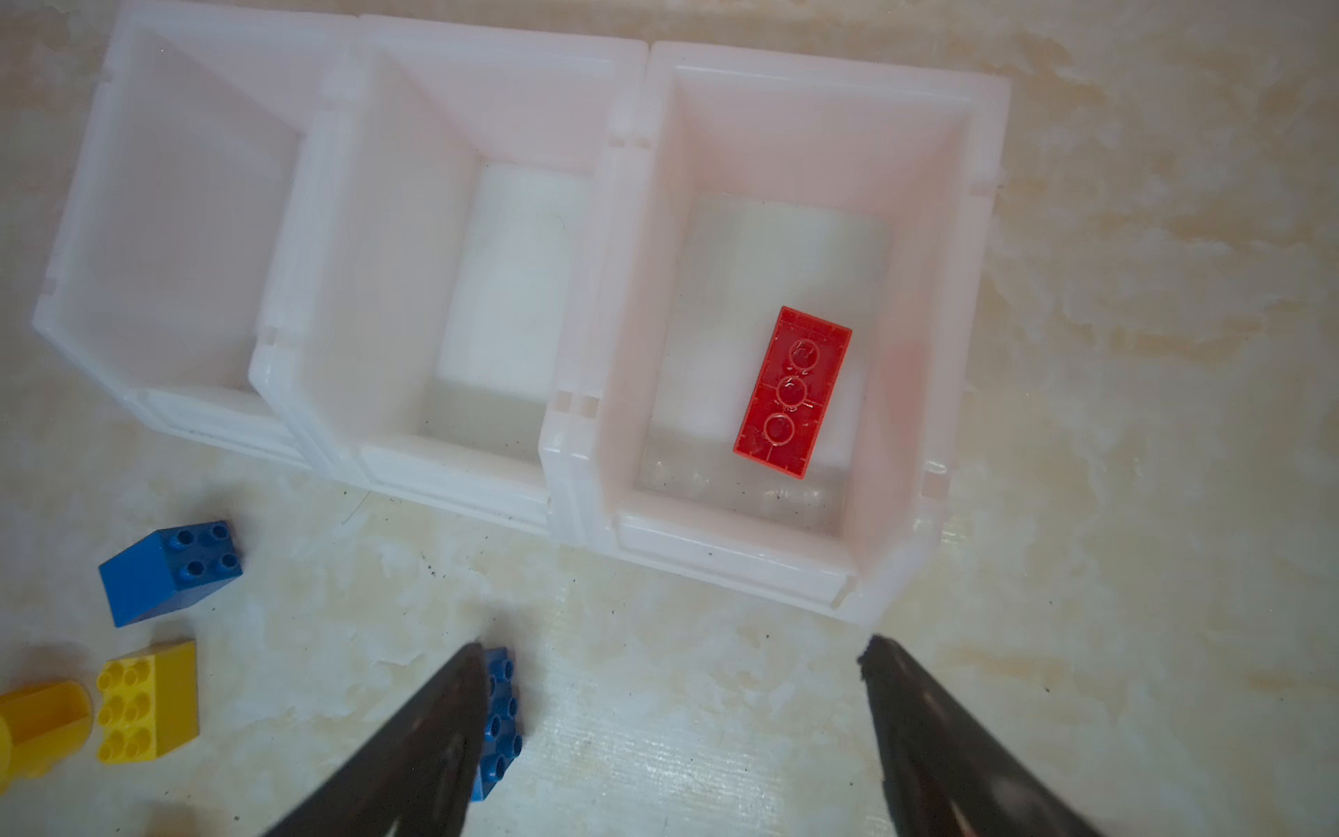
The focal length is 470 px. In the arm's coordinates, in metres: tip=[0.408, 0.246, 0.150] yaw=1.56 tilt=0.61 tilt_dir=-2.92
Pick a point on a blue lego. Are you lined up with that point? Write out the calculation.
Blue lego: pixel (499, 734)
Where the gripper would land, going straight down: (707, 566)
Offset right in the image ≈ -0.100 m
Offset up in the image ≈ -0.079 m
Image right, in the arm's axes = (cos(yaw), sin(yaw)) = (cos(1.56), sin(1.56)) = (0.011, 1.000)
Image up, in the arm's axes = (-sin(yaw), cos(yaw)) = (-1.000, 0.011)
Move = offset right × image right + offset up × image up = -0.100 × (0.011, 1.000) + (-0.079) × (-1.000, 0.011) = (0.078, -0.101) m
Goal = tip + move = (0.408, 0.246) + (0.078, -0.101) = (0.486, 0.145) m
Length of the move = √(0.078² + (-0.101)²) = 0.128 m
Lined up (within 0.02 m)? 0.128 ≥ 0.02, so no
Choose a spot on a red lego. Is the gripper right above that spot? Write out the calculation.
Red lego: pixel (806, 350)
Where the gripper would land, going straight down: (707, 566)
Offset right in the image ≈ 0.043 m
Offset up in the image ≈ 0.083 m
Image right, in the arm's axes = (cos(yaw), sin(yaw)) = (cos(1.56), sin(1.56)) = (0.011, 1.000)
Image up, in the arm's axes = (-sin(yaw), cos(yaw)) = (-1.000, 0.011)
Move = offset right × image right + offset up × image up = 0.043 × (0.011, 1.000) + 0.083 × (-1.000, 0.011) = (-0.083, 0.044) m
Goal = tip + move = (0.408, 0.246) + (-0.083, 0.044) = (0.325, 0.290) m
Length of the move = √((-0.083)² + 0.044²) = 0.094 m
Lined up (within 0.02 m)? 0.094 ≥ 0.02, so no
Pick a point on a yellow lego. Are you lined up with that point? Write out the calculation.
Yellow lego: pixel (146, 684)
Where the gripper would land, going straight down: (707, 566)
Offset right in the image ≈ -0.293 m
Offset up in the image ≈ -0.066 m
Image right, in the arm's axes = (cos(yaw), sin(yaw)) = (cos(1.56), sin(1.56)) = (0.011, 1.000)
Image up, in the arm's axes = (-sin(yaw), cos(yaw)) = (-1.000, 0.011)
Move = offset right × image right + offset up × image up = -0.293 × (0.011, 1.000) + (-0.066) × (-1.000, 0.011) = (0.063, -0.294) m
Goal = tip + move = (0.408, 0.246) + (0.063, -0.294) = (0.471, -0.048) m
Length of the move = √(0.063² + (-0.294)²) = 0.301 m
Lined up (within 0.02 m)? 0.301 ≥ 0.02, so no
